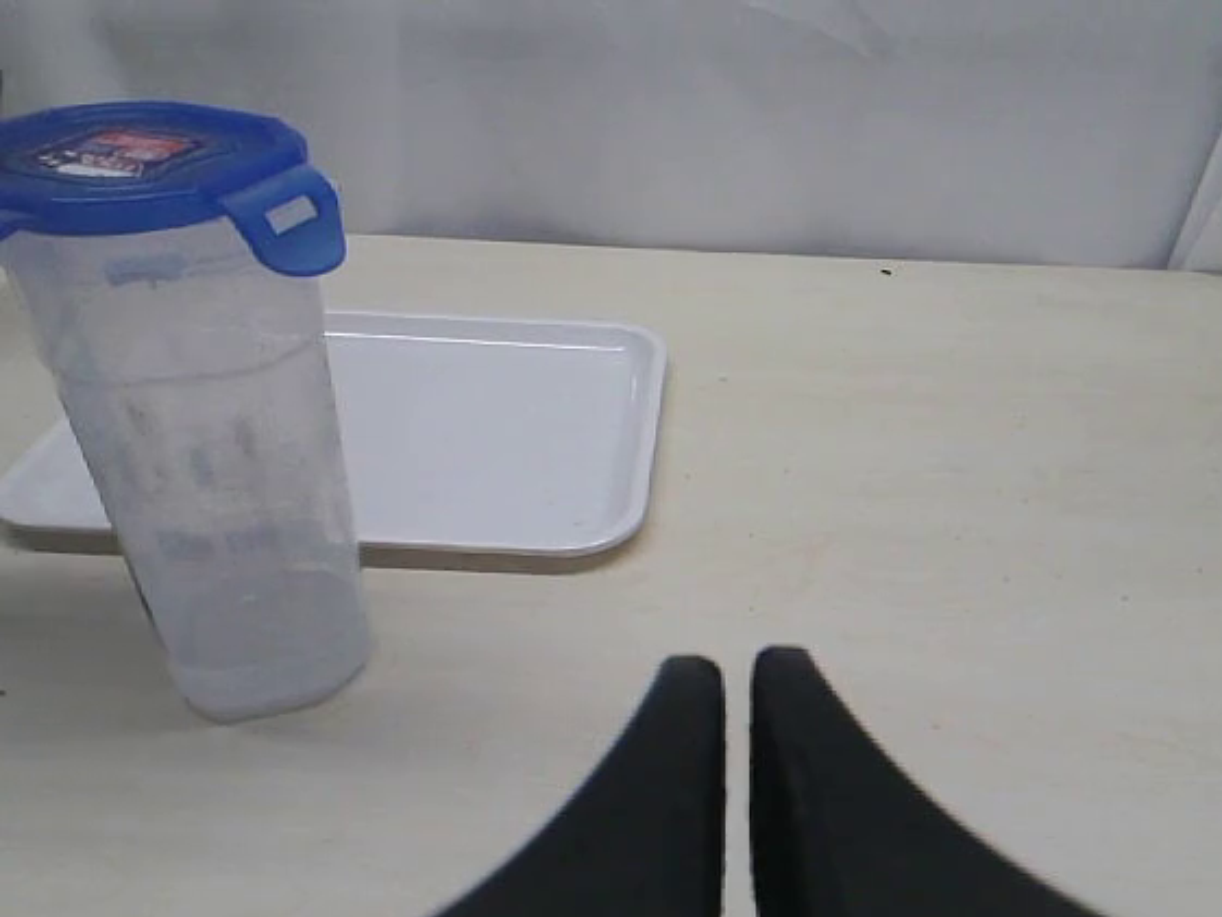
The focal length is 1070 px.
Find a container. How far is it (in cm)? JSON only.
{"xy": [221, 480], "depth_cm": 31.2}
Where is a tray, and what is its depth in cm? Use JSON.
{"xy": [491, 434], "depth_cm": 52.1}
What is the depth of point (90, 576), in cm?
42.6
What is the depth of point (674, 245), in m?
0.743
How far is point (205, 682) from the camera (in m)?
0.355
